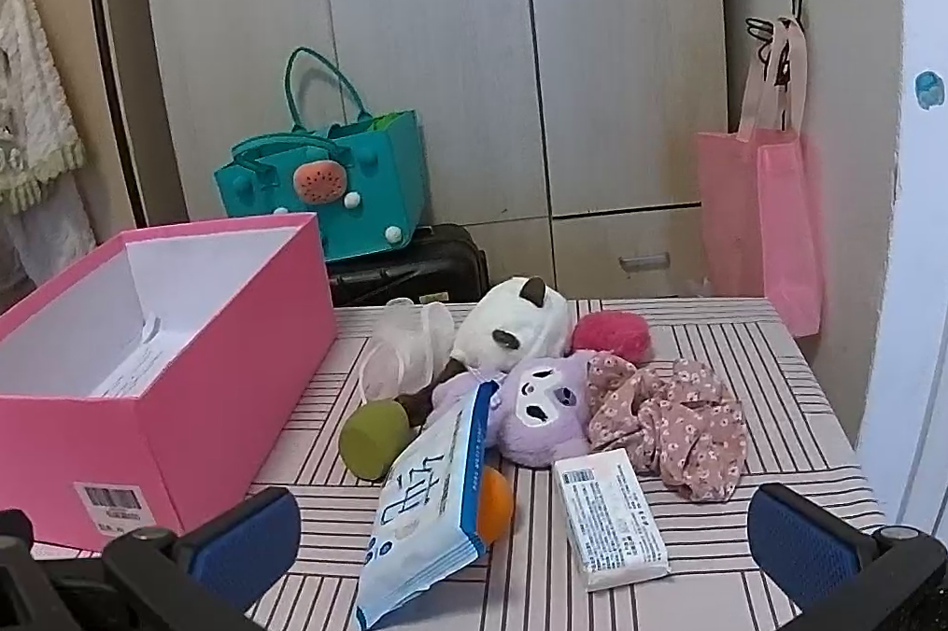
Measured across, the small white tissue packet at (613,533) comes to 4.2 centimeters.
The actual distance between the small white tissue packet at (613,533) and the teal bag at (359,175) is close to 85.6 centimeters.
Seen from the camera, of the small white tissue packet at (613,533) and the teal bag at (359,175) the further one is the teal bag.
